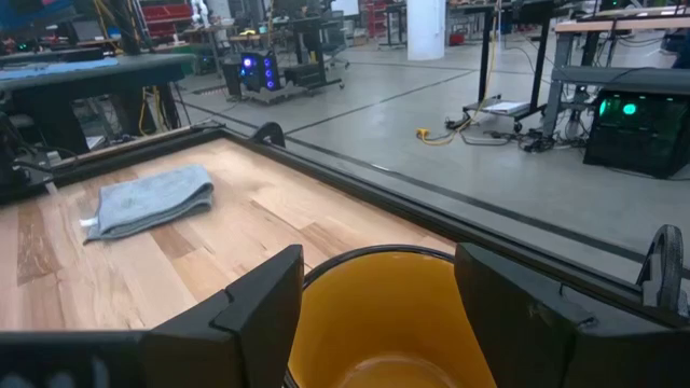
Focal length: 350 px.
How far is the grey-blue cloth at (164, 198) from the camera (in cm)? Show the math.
Real size ≈ 16.0 cm
Edge pixels: (95, 216), (213, 186)
Apparent size = sqrt((213 - 95)^2 + (216 - 186)^2) = 122 px
Depth = focal length * real size / apparent size = 350 * 16.0 / 122 = 45.9 cm
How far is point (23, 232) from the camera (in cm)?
46.9
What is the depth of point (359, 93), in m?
4.54
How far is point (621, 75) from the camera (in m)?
2.12
